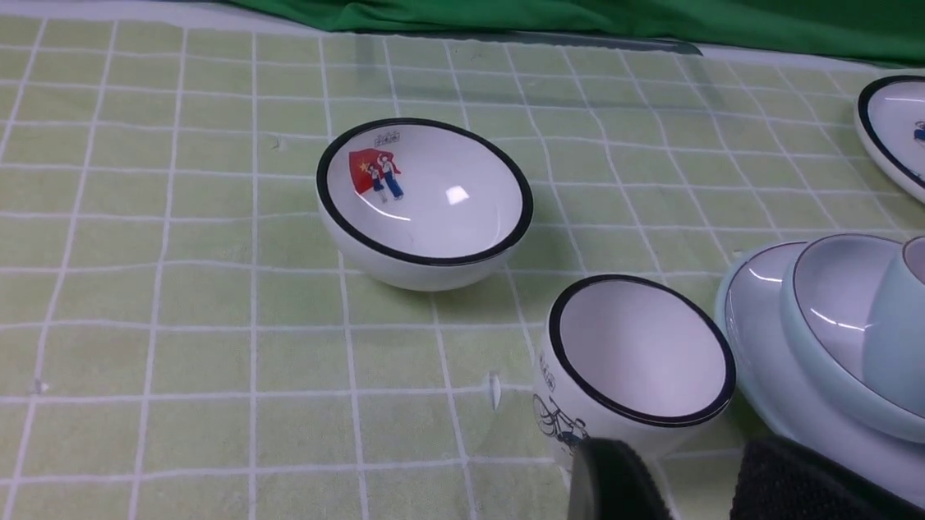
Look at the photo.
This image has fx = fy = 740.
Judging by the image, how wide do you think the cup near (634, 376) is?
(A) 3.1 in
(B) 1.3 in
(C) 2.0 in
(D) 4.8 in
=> (A)
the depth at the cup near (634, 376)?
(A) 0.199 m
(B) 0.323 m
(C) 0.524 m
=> (B)
